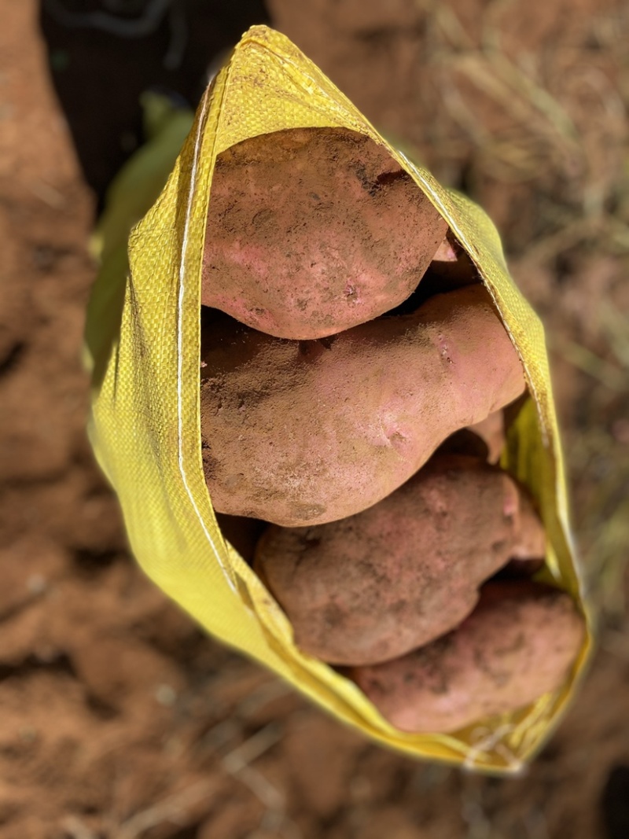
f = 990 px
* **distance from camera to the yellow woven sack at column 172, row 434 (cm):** 48.6
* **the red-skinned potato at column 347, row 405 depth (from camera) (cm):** 50.9
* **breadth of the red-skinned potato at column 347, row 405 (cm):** 8.9
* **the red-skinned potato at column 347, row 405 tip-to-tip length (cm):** 17.1
